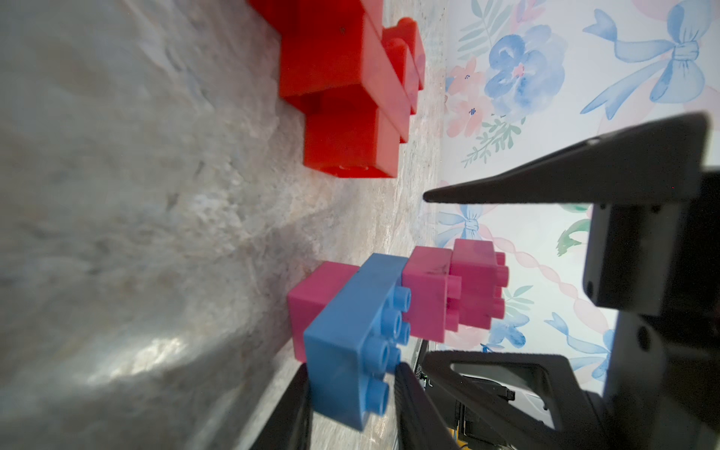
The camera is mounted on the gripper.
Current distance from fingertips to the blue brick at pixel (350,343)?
1.2 inches

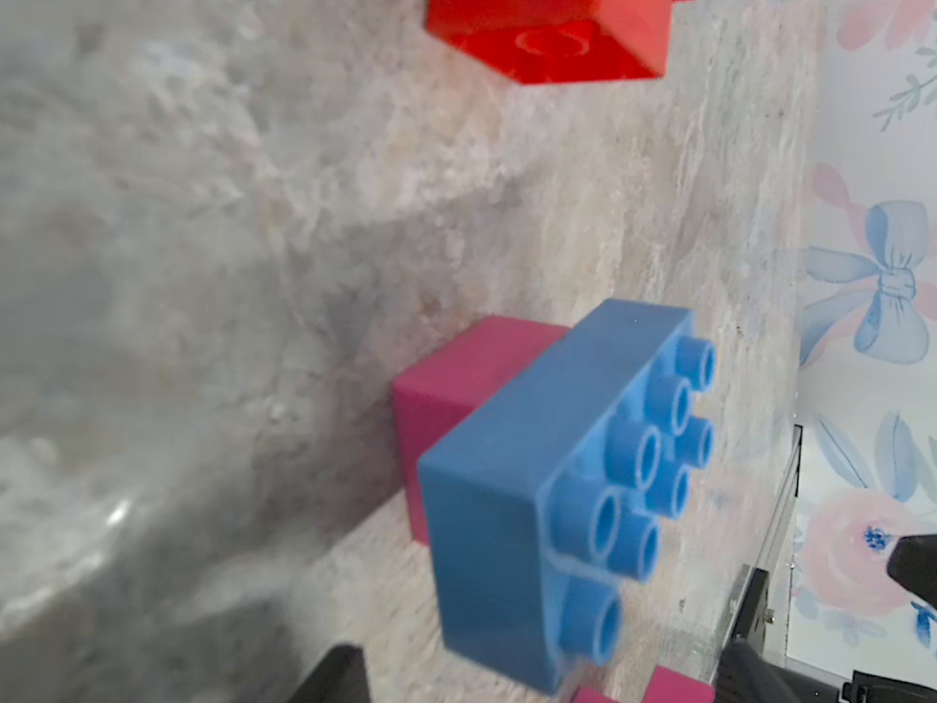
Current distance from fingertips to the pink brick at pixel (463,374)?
1.7 inches

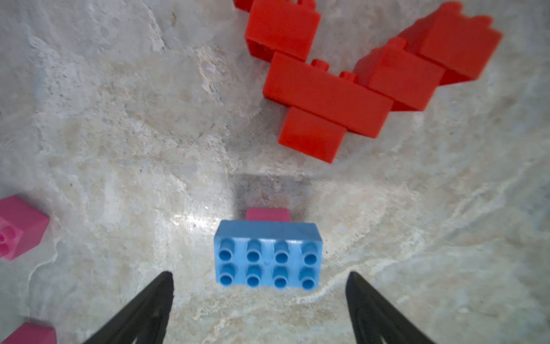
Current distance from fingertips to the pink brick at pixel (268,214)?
2.0 inches

